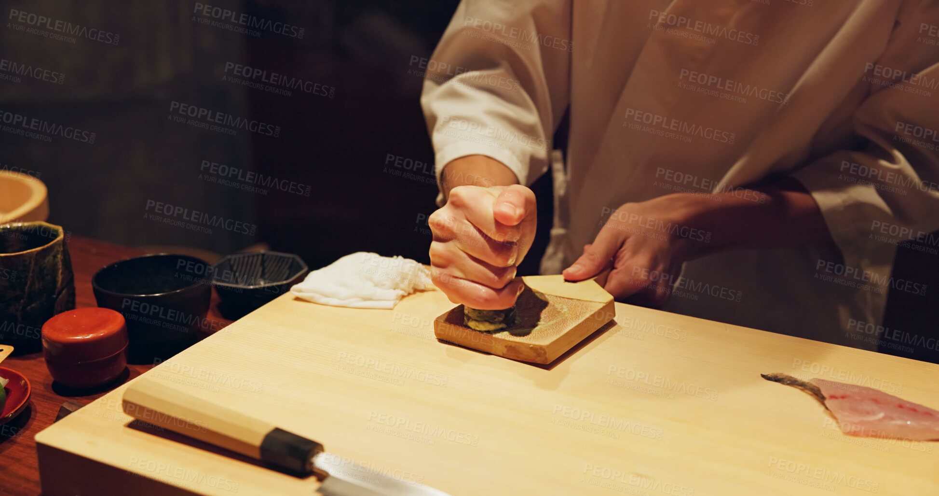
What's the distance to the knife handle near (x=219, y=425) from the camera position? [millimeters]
545 mm
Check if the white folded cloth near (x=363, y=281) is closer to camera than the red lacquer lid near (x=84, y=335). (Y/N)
N
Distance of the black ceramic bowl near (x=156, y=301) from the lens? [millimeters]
672 mm
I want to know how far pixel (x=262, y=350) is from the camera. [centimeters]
67.4 cm
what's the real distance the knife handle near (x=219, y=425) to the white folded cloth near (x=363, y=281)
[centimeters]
24.6 cm
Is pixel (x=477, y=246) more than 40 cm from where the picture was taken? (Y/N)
Y
